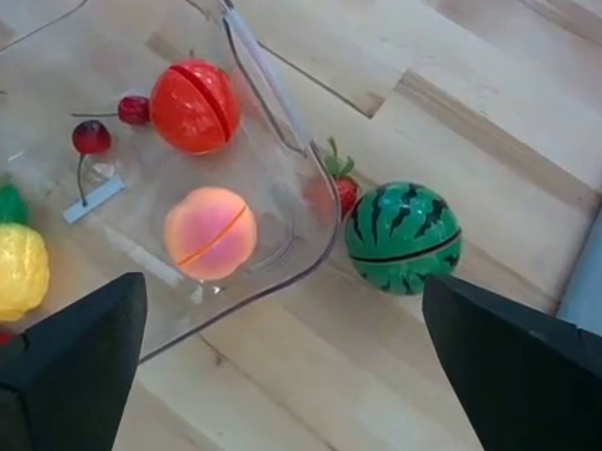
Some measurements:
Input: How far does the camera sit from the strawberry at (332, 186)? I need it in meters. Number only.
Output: 0.298
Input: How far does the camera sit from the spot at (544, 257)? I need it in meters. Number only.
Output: 0.301
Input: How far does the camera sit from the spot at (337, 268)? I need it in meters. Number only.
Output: 0.294
